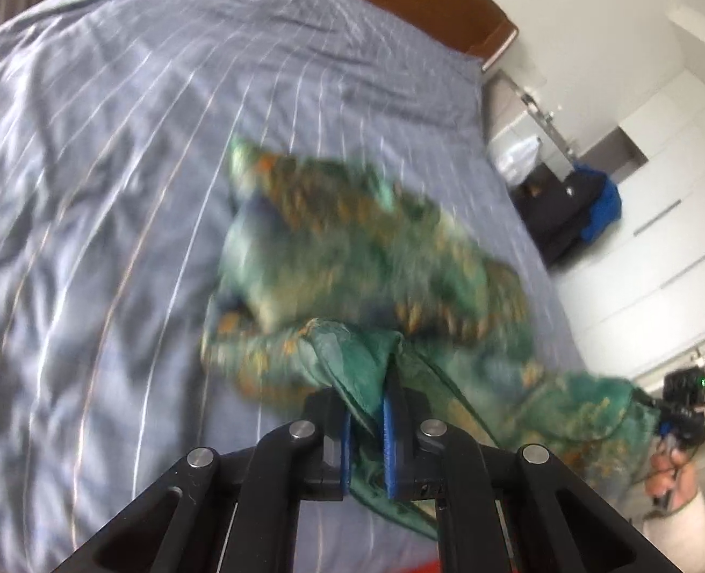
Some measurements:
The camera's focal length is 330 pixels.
Tell which is farther away: the point at x=254, y=318 or the point at x=272, y=157. The point at x=272, y=157.
State how much farther from the camera the point at x=475, y=165 is than the point at x=444, y=288. 0.561 m.
How far away from the viewer does the point at x=152, y=443 sit? 0.201 m.
So how far is the point at x=258, y=417 from the point at x=254, y=318? 0.088 m.
Depth to the point at x=549, y=295, please. 0.822 m.
What distance separates the point at x=258, y=417 from the camera? 0.261 m.
How far is the point at x=272, y=157 away from the point at x=444, y=288? 0.268 m.
